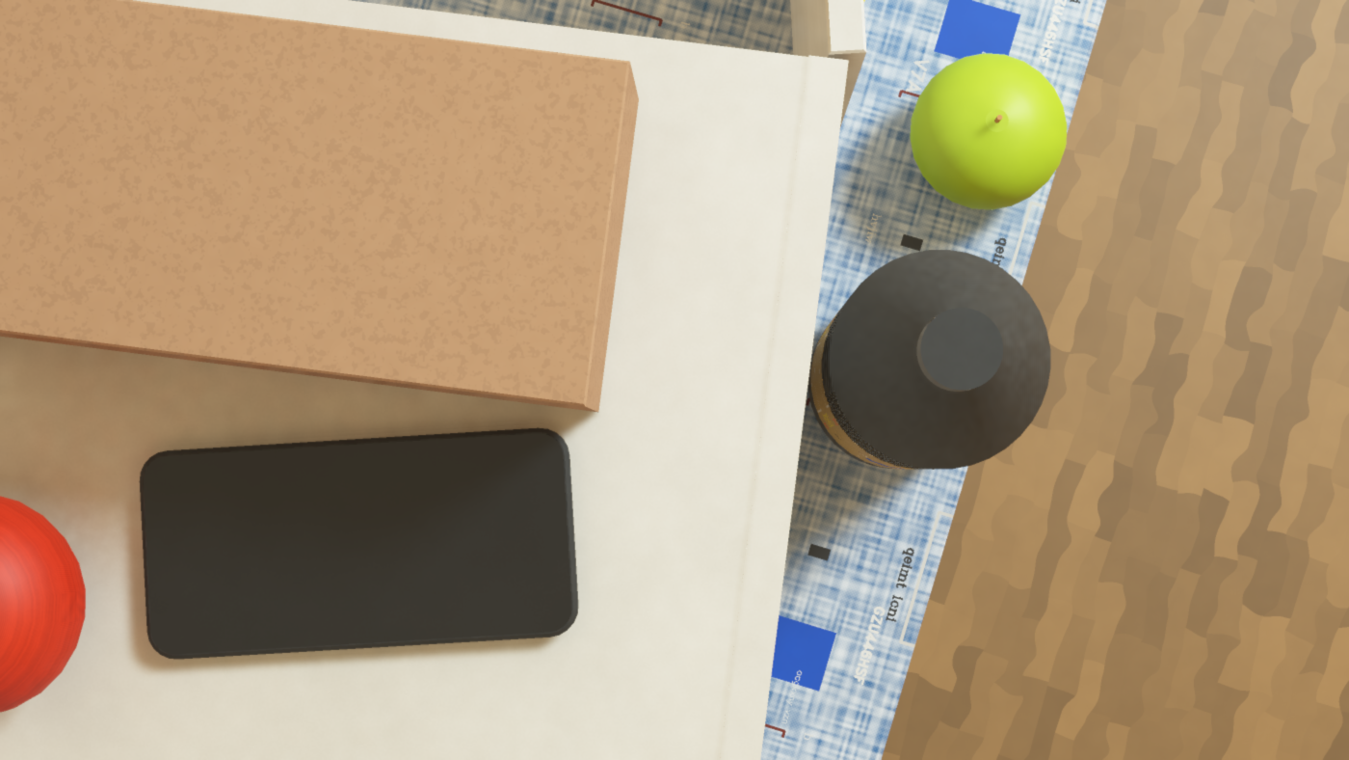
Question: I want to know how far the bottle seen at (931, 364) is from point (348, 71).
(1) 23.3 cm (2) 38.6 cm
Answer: 1

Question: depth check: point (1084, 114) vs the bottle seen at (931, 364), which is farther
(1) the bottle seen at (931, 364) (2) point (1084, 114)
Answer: 2

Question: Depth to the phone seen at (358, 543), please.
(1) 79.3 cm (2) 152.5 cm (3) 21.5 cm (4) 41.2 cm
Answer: 1

